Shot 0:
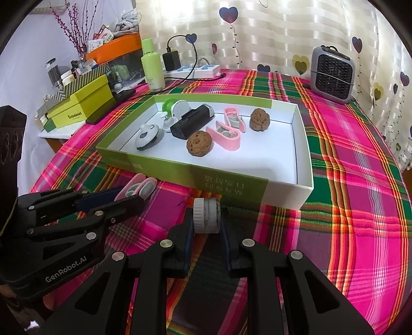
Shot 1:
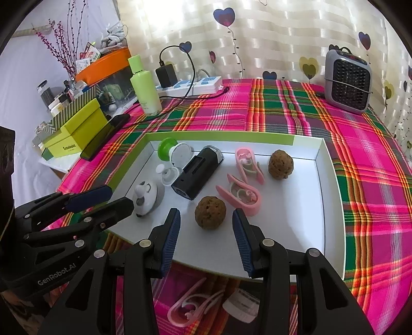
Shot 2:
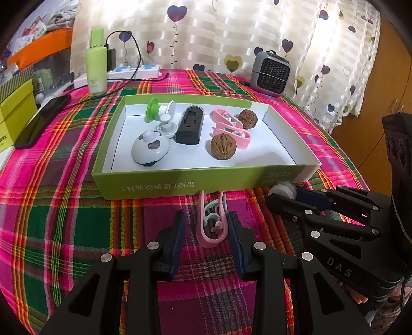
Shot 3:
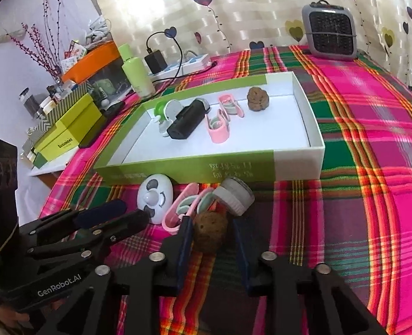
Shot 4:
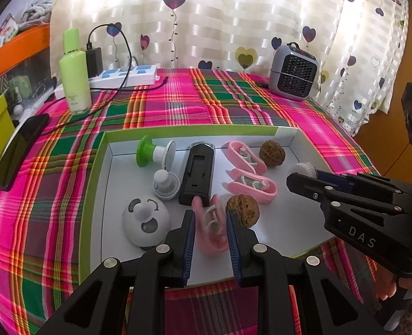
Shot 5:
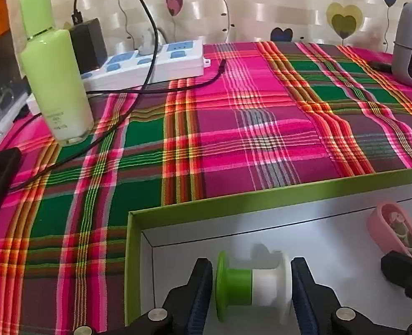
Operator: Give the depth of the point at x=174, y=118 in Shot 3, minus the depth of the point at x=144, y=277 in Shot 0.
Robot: 199 mm.
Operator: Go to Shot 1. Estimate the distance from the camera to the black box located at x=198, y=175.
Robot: 164 mm.
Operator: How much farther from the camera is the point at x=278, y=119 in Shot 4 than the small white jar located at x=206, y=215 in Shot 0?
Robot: 176 mm.
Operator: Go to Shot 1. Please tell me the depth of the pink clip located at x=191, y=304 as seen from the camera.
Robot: 90 mm.
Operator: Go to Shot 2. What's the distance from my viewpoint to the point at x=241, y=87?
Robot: 395 mm.
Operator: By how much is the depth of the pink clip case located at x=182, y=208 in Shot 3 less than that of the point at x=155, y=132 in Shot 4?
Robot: 30 mm.
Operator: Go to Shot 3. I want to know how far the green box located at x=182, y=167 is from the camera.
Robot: 151 mm.
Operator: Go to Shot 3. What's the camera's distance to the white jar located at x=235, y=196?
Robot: 119 mm.
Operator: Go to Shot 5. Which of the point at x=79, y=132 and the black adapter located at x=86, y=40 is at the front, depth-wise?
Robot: The point at x=79, y=132.
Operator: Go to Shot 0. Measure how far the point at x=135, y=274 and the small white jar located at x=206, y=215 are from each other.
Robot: 59 mm.
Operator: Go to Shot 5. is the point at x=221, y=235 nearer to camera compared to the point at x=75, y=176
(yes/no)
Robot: Yes.
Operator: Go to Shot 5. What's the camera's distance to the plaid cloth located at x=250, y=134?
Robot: 204 mm.
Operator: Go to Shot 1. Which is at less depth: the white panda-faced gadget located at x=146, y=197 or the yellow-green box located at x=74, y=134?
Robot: The white panda-faced gadget.
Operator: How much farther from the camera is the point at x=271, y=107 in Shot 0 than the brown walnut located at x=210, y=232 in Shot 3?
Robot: 87 mm.
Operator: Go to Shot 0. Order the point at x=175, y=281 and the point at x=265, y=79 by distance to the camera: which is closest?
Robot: The point at x=175, y=281.
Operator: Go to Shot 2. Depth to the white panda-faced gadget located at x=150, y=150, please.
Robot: 142 mm.
